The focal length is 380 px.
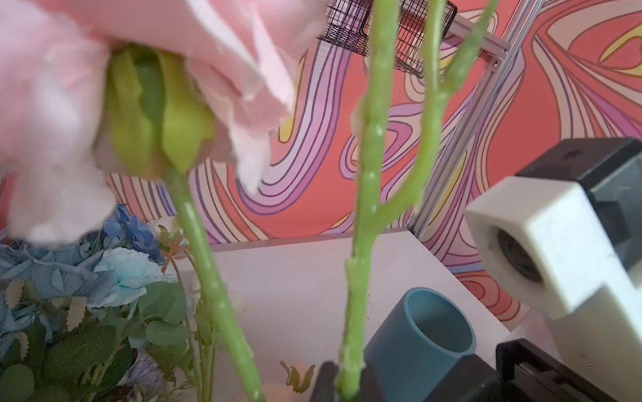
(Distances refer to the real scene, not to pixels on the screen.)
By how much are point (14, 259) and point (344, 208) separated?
23.03 inches

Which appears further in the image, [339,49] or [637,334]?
[339,49]

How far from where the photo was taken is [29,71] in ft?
0.206

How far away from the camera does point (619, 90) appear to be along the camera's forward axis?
2.072 feet

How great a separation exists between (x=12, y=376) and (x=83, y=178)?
11.38 inches

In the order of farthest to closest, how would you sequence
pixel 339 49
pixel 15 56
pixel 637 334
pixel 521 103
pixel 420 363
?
pixel 521 103, pixel 339 49, pixel 420 363, pixel 637 334, pixel 15 56

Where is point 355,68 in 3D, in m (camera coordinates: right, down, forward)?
(0.062, -0.217, 0.642)

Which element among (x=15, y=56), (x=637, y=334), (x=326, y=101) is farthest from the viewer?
(x=326, y=101)

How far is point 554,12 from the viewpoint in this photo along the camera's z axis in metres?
0.715

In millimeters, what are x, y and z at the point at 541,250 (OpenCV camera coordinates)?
(57, 12, 95)

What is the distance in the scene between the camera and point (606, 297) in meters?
0.099

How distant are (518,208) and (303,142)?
58.2 cm

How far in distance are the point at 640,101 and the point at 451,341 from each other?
0.577m

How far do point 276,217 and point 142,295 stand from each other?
362 mm

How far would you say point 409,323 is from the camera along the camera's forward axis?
1.035ft

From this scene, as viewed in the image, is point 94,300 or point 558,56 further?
point 558,56

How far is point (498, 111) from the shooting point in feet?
2.674

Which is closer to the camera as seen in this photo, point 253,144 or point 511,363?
point 253,144

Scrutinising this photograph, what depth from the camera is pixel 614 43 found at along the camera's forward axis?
2.082 feet

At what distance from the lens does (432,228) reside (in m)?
0.966

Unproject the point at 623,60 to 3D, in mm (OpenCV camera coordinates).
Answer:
(541, -235, 624)

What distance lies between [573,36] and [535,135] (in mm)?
190

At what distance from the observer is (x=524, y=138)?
30.31 inches
